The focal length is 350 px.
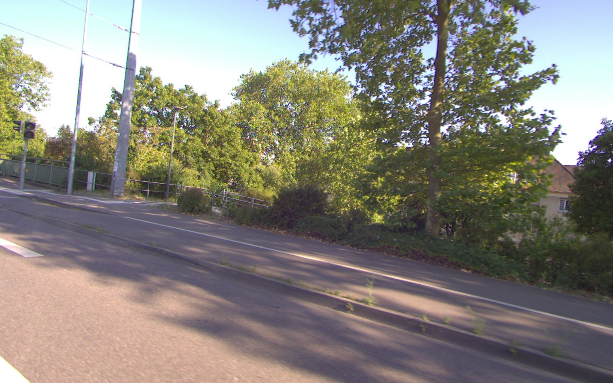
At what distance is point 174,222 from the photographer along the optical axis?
411 inches

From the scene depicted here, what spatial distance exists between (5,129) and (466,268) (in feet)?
146

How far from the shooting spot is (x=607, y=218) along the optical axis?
77.4ft

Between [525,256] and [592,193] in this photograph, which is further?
[592,193]

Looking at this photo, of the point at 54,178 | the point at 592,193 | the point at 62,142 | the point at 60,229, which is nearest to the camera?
the point at 60,229

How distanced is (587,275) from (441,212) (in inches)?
120

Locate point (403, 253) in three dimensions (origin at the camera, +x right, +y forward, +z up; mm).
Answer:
(2353, 8371, -1440)

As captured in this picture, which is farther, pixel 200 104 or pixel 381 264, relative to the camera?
pixel 200 104

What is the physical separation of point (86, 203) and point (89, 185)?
4564 millimetres

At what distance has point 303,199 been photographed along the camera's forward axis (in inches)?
424

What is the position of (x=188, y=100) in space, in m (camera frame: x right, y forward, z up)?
(-9.09, 27.51, 6.73)

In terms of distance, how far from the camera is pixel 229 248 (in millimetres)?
7542

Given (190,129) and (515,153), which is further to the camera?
(190,129)

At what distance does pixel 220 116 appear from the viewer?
27.3m

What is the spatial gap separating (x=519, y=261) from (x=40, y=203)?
52.1 ft

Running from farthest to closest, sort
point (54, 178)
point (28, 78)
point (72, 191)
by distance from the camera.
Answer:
point (28, 78) > point (54, 178) > point (72, 191)

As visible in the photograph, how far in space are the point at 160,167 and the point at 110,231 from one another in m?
11.2

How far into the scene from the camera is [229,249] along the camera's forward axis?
24.4 feet

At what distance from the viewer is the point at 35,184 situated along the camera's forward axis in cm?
1922

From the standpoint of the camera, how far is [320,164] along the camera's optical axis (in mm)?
35435

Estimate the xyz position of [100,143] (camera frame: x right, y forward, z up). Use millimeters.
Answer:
(-10265, 17831, 2289)

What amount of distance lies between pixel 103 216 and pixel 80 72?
9.89 m

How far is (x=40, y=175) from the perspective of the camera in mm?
19593
